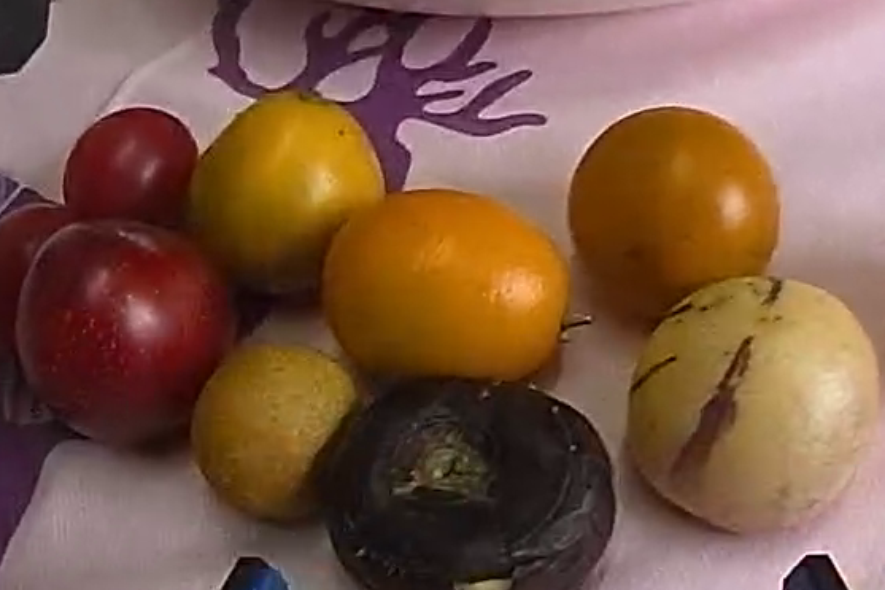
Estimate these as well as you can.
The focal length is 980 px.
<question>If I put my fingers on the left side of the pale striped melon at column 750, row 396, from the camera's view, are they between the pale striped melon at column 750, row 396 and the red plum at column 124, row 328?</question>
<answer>yes</answer>
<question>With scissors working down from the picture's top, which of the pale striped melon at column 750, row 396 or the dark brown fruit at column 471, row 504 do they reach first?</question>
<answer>the pale striped melon</answer>
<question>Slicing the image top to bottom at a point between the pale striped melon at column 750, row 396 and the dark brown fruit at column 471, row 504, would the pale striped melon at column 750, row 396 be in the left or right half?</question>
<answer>right</answer>
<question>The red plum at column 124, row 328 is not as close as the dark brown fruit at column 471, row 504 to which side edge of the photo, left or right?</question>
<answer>right</answer>
